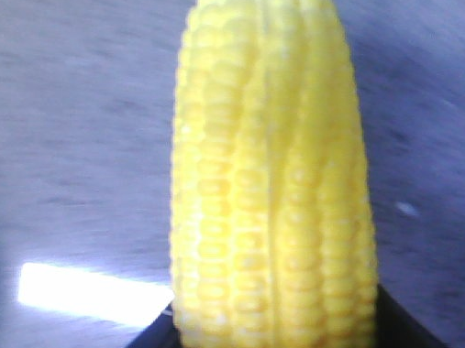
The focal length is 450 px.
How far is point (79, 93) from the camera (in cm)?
19.9
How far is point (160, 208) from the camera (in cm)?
19.9
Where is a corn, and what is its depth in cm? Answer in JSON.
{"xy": [273, 265], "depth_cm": 8.4}
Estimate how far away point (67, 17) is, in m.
0.20
